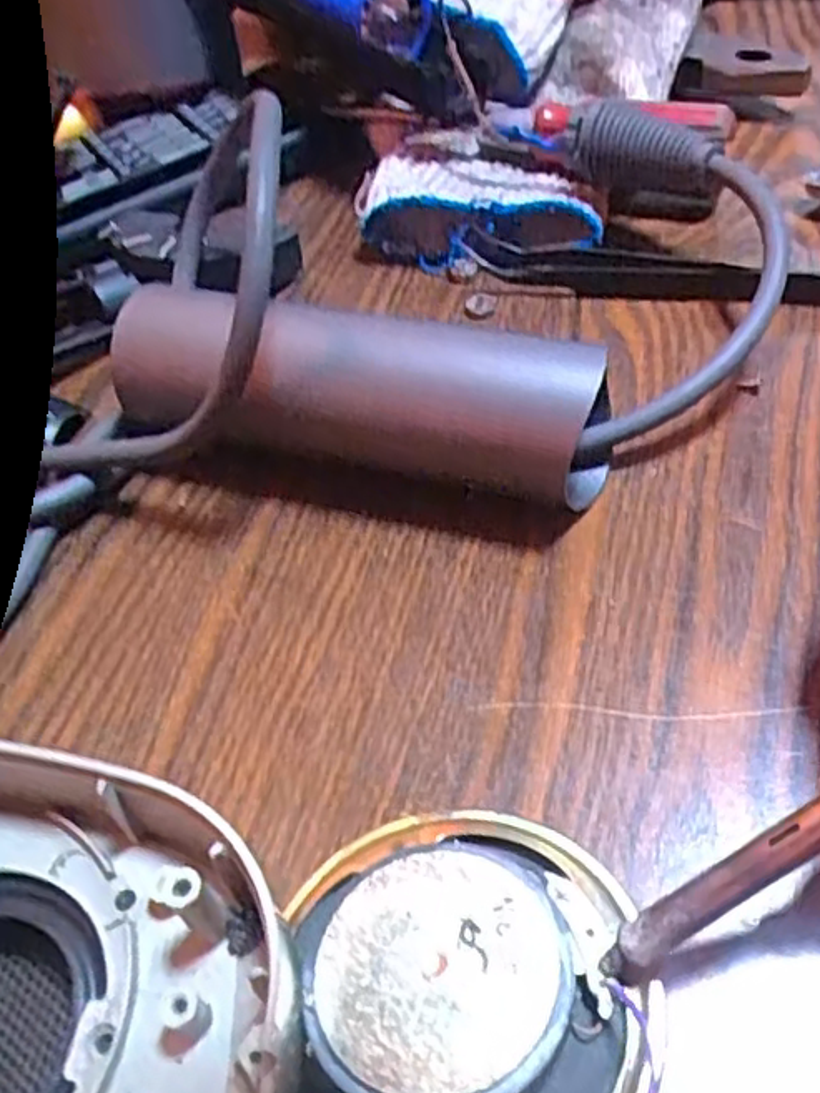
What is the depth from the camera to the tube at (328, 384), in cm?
24.3
